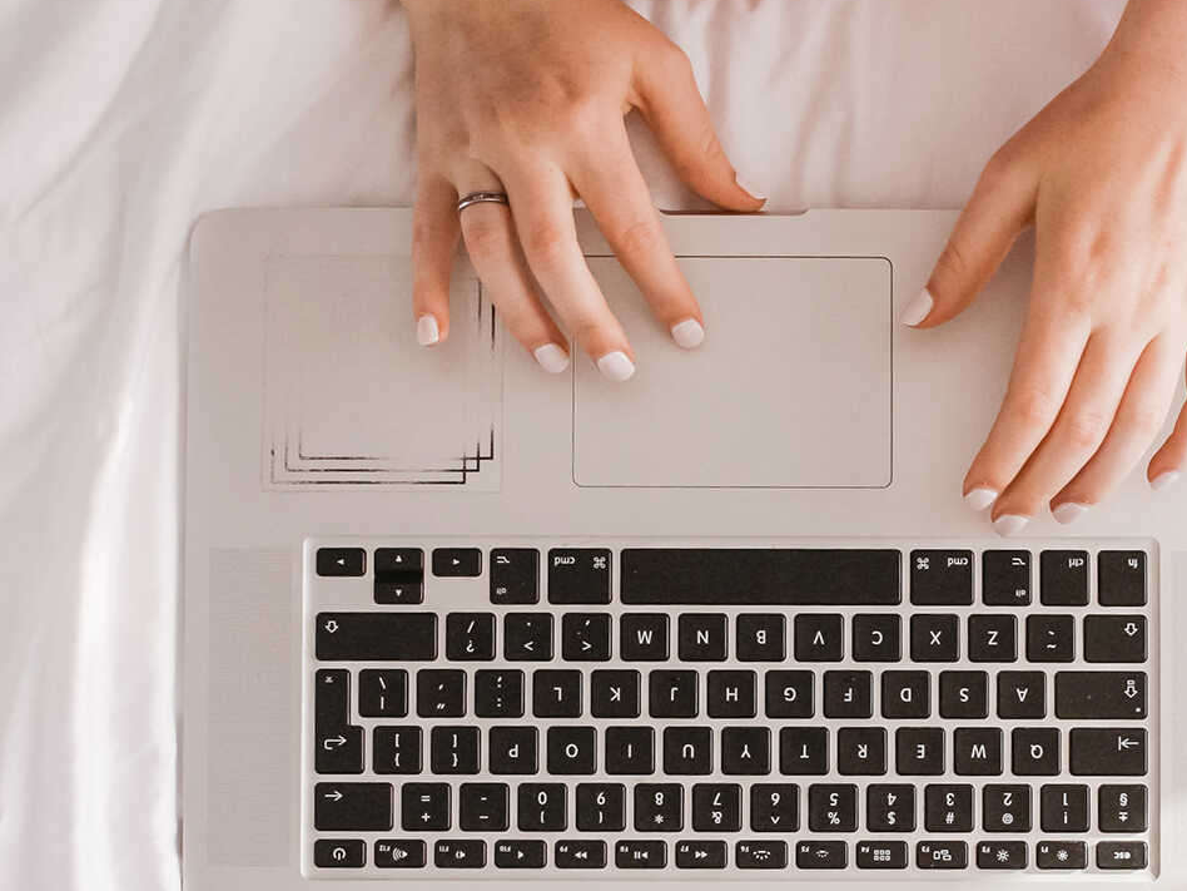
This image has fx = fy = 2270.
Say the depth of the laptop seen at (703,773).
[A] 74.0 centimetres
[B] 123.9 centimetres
A
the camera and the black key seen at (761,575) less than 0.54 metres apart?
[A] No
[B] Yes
A
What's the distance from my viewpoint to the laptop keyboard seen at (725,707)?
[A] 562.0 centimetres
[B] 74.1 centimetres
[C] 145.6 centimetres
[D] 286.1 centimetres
B
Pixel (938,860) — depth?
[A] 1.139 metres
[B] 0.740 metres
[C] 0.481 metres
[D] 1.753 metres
B
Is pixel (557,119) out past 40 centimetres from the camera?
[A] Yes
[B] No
A
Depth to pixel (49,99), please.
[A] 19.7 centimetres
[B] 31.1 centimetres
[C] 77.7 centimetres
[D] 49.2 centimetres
C
